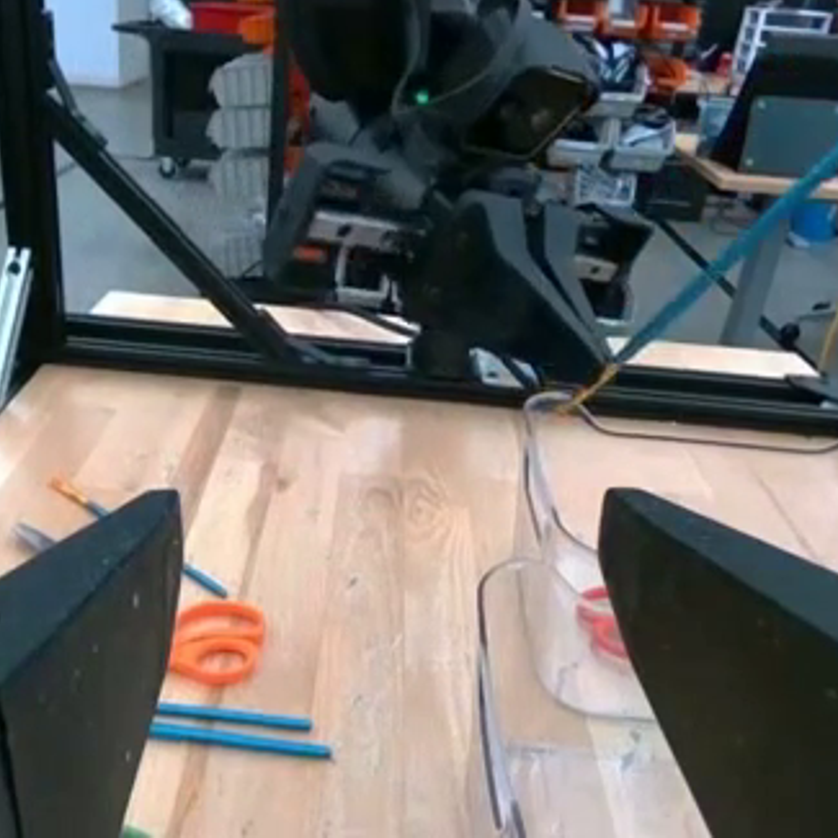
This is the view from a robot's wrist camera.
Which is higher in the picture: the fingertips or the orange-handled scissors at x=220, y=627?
The fingertips.
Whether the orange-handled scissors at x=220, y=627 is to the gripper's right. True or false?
false
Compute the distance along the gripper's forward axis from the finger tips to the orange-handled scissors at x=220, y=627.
0.292 m.
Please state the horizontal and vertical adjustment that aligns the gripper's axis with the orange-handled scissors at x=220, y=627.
Left by 0.060 m / down by 0.240 m.
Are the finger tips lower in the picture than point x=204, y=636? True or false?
False.
